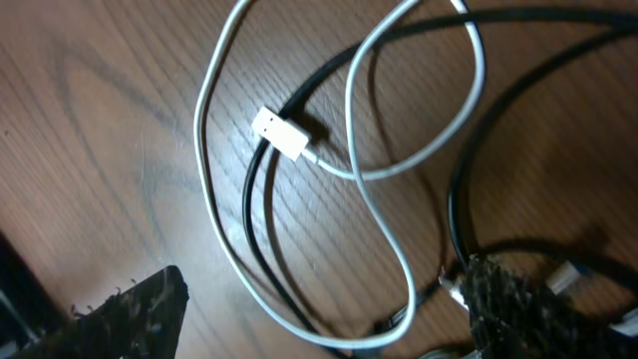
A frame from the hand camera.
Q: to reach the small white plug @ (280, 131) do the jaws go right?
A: no
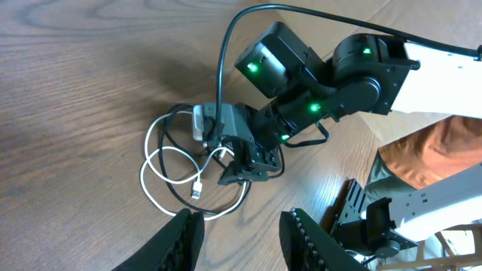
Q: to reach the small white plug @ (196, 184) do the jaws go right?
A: no
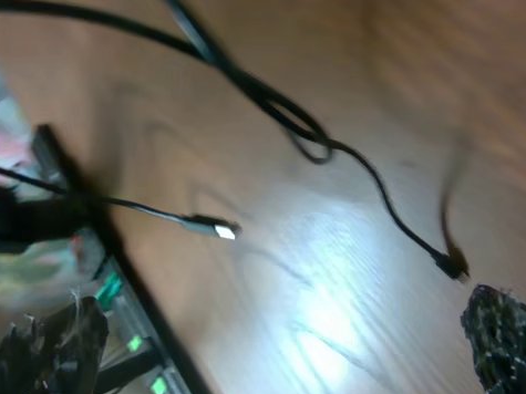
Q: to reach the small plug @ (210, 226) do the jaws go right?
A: no
